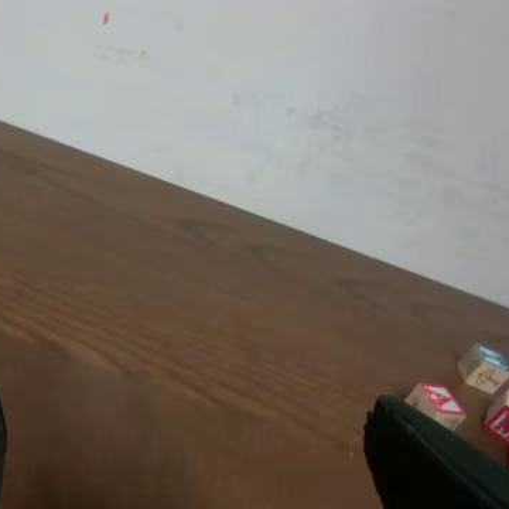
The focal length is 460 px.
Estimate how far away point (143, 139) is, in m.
0.587
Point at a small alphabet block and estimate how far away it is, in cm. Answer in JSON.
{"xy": [433, 400], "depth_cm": 35.3}
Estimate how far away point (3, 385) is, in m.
0.282
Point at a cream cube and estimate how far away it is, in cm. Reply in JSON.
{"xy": [484, 366], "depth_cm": 42.9}
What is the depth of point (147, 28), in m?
0.524
